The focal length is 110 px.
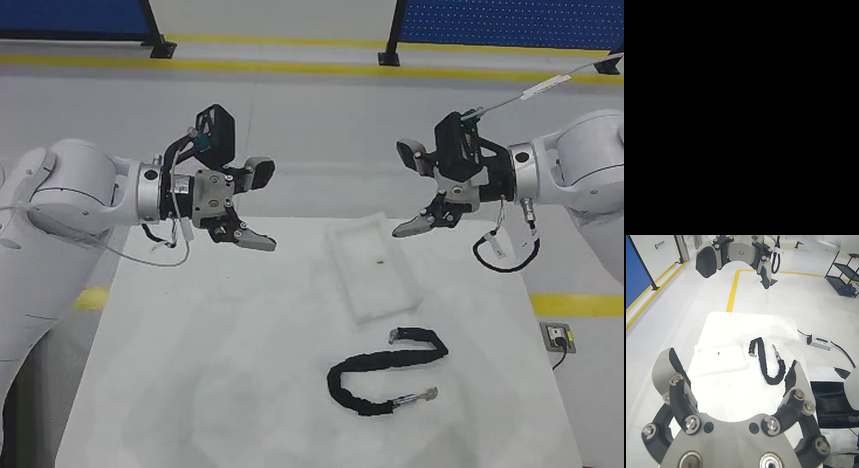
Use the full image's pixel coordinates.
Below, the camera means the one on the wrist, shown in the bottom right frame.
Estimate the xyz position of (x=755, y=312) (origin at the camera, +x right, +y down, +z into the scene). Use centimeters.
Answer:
(21.1, -64.5, 177.2)

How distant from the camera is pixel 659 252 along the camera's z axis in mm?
2027

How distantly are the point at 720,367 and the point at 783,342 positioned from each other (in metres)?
0.390

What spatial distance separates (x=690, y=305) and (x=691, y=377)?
69.93 inches

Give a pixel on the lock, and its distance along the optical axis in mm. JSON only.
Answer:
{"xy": [761, 361], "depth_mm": 542}

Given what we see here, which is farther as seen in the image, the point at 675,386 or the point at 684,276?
the point at 684,276

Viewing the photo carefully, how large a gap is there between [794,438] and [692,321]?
5.729 ft

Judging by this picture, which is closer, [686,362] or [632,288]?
[686,362]

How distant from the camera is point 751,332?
663 mm

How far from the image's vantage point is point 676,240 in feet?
8.046

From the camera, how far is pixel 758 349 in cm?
58.0

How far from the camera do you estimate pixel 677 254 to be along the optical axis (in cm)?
265.0

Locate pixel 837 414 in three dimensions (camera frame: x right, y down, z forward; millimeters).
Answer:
(652, 428, 717)

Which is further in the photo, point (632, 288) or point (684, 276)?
point (684, 276)

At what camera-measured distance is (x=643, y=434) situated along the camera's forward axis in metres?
0.055

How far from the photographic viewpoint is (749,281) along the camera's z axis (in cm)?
232.1

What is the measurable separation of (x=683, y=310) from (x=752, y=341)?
168.3cm

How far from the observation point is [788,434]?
40.0 centimetres
